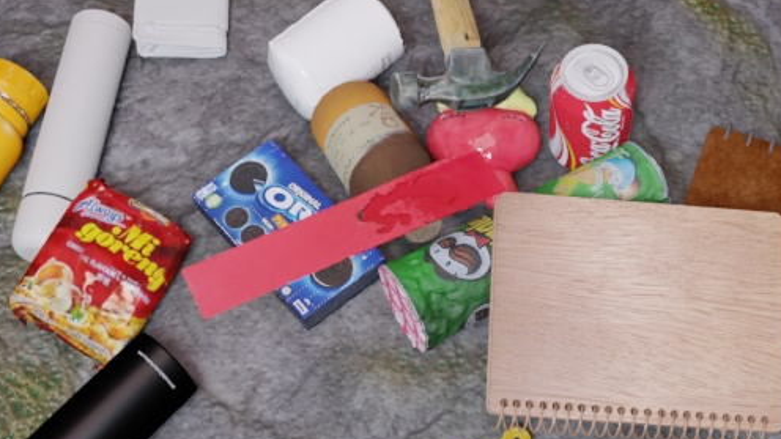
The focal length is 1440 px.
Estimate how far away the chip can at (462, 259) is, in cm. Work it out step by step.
Edge pixels: (392, 311), (664, 174)
Real span across the line of sight ≈ 22.9 cm
Span in the image = √((664 − 392)² + (311 − 174)²) = 305 px
Depth = focal length × real span / span in the image = 1440 × 22.9 / 305 = 108.1 cm
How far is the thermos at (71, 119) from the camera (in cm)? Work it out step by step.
Edge pixels: (98, 9), (28, 260)
Real span across the line of sight ≈ 21.4 cm
Span in the image = √((98 − 28)² + (260 − 9)²) = 261 px
Depth = focal length × real span / span in the image = 1440 × 21.4 / 261 = 118.1 cm
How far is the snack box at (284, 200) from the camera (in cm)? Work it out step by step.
Edge pixels: (230, 165), (349, 300)
Real span across the line of sight ≈ 14.2 cm
Span in the image = √((349 − 230)² + (300 − 165)²) = 180 px
Depth = focal length × real span / span in the image = 1440 × 14.2 / 180 = 113.6 cm
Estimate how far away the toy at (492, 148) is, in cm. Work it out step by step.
Edge pixels: (425, 146), (540, 146)
Real span across the line of sight ≈ 9.1 cm
Span in the image = 540 − 425 = 115 px
Depth = focal length × real span / span in the image = 1440 × 9.1 / 115 = 113.9 cm
